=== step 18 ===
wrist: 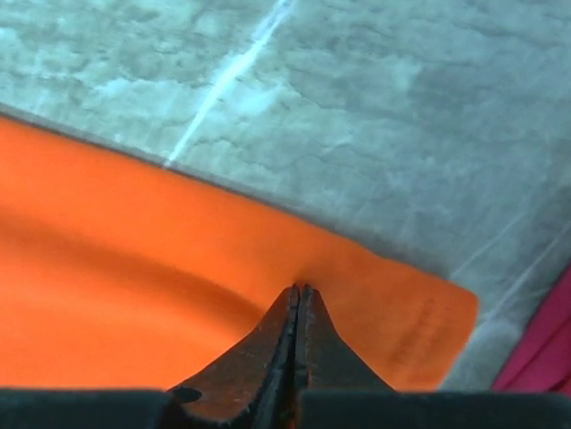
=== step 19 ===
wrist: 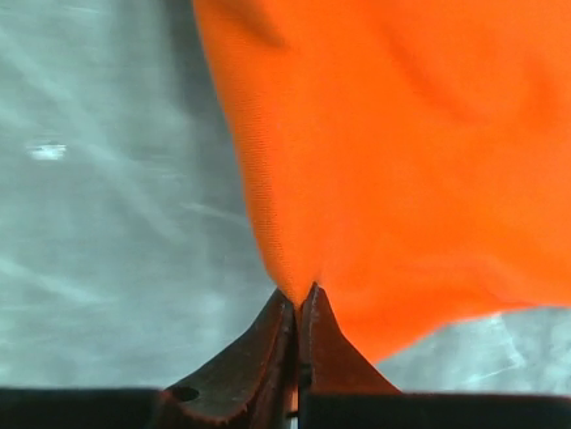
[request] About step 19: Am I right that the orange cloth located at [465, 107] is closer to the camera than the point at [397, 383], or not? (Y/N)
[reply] Y
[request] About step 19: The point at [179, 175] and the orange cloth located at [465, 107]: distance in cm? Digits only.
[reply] 10.5
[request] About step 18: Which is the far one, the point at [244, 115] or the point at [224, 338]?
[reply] point at [224, 338]
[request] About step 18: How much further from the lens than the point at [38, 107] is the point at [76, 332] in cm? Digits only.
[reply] 2.8
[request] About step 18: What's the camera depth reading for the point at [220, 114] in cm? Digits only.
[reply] 13.5
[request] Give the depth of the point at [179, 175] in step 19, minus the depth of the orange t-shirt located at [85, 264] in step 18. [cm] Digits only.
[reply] 4.0
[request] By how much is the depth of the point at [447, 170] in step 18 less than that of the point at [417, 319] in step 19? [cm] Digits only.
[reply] 5.0
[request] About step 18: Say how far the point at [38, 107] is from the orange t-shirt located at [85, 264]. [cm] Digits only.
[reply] 4.4
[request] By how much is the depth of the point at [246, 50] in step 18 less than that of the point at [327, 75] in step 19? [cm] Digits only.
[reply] 4.0
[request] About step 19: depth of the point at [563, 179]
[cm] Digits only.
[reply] 19.2
